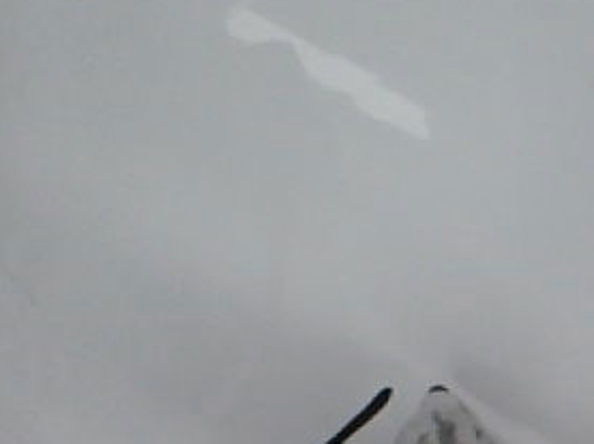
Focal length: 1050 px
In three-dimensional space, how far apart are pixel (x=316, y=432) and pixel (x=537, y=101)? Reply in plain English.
A string stretched from pixel (x=316, y=432) to pixel (x=537, y=101) would measure 8.6 cm.
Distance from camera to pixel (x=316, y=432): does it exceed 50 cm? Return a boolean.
false
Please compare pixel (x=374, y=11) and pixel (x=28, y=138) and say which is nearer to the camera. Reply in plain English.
Checking pixel (x=374, y=11) against pixel (x=28, y=138), the one with less depth is pixel (x=374, y=11).
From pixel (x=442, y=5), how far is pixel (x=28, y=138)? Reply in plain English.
Pixel (x=442, y=5) and pixel (x=28, y=138) are 11.8 cm apart.
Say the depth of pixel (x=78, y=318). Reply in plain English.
In this image, the depth of pixel (x=78, y=318) is roughly 26.7 cm.
